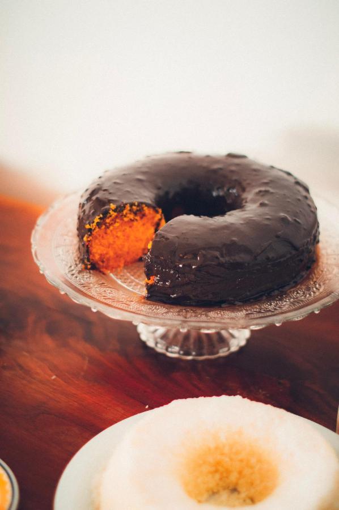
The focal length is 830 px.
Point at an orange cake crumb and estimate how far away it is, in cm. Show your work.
Location: (122, 236)
Edge pixels: (89, 258), (160, 209)
Size in pixels = √((160 − 89)² + (258 − 209)²) = 86 px
True size ≈ 9.1 cm
Distance = focal length × true size / size in pixels = 830 × 9.1 / 86 = 87.8 cm
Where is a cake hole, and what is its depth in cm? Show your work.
Location: (200, 201)
Edge pixels: (157, 204), (241, 198)
Size in pixels = √((241 − 157)² + (204 − 198)²) = 84 px
True size ≈ 9.0 cm
Distance = focal length × true size / size in pixels = 830 × 9.0 / 84 = 88.9 cm
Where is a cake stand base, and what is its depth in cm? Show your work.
Location: (193, 341)
Edge pixels: (141, 339), (244, 343)
Size in pixels = √((244 − 141)² + (343 − 339)²) = 103 px
True size ≈ 10.3 cm
Distance = focal length × true size / size in pixels = 830 × 10.3 / 103 = 83.0 cm
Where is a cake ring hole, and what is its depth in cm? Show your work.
Location: (228, 471)
Edge pixels: (181, 467), (277, 474)
Size in pixels = √((277 − 181)² + (474 − 467)²) = 96 px
True size ≈ 6.8 cm
Distance = focal length × true size / size in pixels = 830 × 6.8 / 96 = 58.8 cm
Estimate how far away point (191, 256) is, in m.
0.781
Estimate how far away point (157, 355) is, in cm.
81.4
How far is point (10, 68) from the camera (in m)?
1.076
